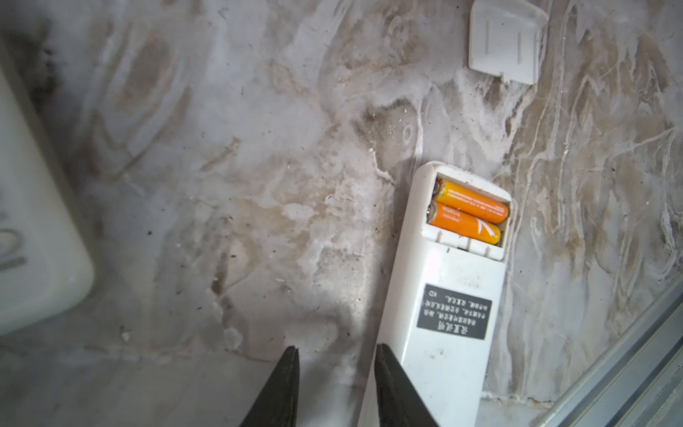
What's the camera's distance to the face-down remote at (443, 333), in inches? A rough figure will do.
The face-down remote at (443, 333) has a depth from the camera of 4 inches.
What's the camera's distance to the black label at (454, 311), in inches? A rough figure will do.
The black label at (454, 311) has a depth from the camera of 4 inches.
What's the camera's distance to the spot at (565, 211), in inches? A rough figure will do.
The spot at (565, 211) has a depth from the camera of 6 inches.
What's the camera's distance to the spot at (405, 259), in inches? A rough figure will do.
The spot at (405, 259) has a depth from the camera of 4 inches.
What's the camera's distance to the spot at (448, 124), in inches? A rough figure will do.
The spot at (448, 124) has a depth from the camera of 5 inches.
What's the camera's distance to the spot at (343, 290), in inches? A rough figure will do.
The spot at (343, 290) has a depth from the camera of 4 inches.
